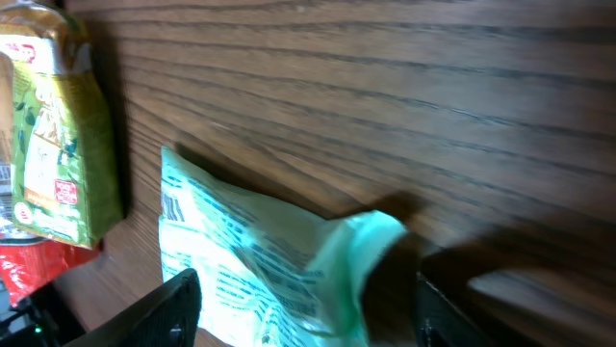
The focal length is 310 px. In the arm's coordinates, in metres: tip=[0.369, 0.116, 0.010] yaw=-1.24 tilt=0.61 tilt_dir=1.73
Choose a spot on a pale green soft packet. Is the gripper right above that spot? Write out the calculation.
Pale green soft packet: at (283, 261)
Where the gripper would land: (304, 286)
Error right in the image ≈ -0.006 m
Error up in the image ≈ 0.008 m
Image right, in the arm's axes = (cos(yaw), sin(yaw)) = (cos(-1.24), sin(-1.24)) = (0.325, -0.946)
Image up, in the arm's axes = (-sin(yaw), cos(yaw)) = (0.946, 0.325)
Move = error right × image right + error up × image up = -0.006 × (0.325, -0.946) + 0.008 × (0.946, 0.325) = (0.006, 0.008) m
New position = tip + move = (0.369, 0.116) + (0.006, 0.008) = (0.375, 0.124) m
Length of the move = √(0.006² + 0.008²) = 0.010 m
Lined up (within 0.02 m)? 0.010 < 0.02, so yes
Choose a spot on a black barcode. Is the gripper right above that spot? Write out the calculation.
Black barcode: at (171, 211)
Where the gripper would land: (304, 286)
Error right in the image ≈ -0.071 m
Error up in the image ≈ 0.004 m
Image right, in the arm's axes = (cos(yaw), sin(yaw)) = (cos(-1.24), sin(-1.24)) = (0.325, -0.946)
Image up, in the arm's axes = (-sin(yaw), cos(yaw)) = (0.946, 0.325)
Move = error right × image right + error up × image up = -0.071 × (0.325, -0.946) + 0.004 × (0.946, 0.325) = (-0.019, 0.068) m
New position = tip + move = (0.369, 0.116) + (-0.019, 0.068) = (0.350, 0.184) m
Length of the move = √((-0.019)² + 0.068²) = 0.071 m
Lined up (within 0.02 m)? 0.071 ≥ 0.02, so no
